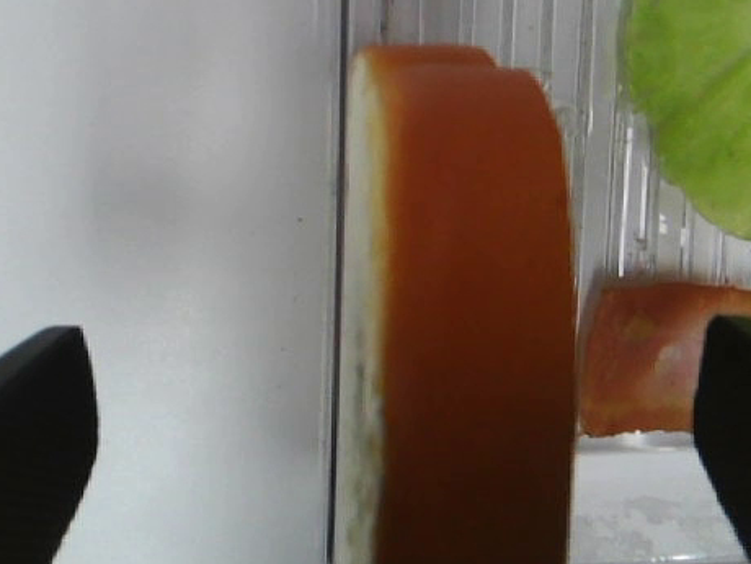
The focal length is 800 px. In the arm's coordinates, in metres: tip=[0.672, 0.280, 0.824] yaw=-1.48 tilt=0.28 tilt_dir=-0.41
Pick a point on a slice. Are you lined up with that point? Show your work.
Slice: pixel (457, 391)
Going straight down, the gripper lands at: (394, 378)
Error right in the image ≈ 0.001 m
Error up in the image ≈ 0.013 m
Image right, in the arm's axes = (cos(yaw), sin(yaw)) = (cos(-1.48), sin(-1.48)) = (0.091, -0.996)
Image up, in the arm's axes = (-sin(yaw), cos(yaw)) = (0.996, 0.091)
Move = error right × image right + error up × image up = 0.001 × (0.091, -0.996) + 0.013 × (0.996, 0.091) = (0.013, 0.000) m
Target = tip + move = (0.672, 0.280) + (0.013, 0.000) = (0.685, 0.280) m
Distance to move = √(0.013² + 0.000²) = 0.013 m
Lined up (within 0.02 m)? 0.013 < 0.02, so yes
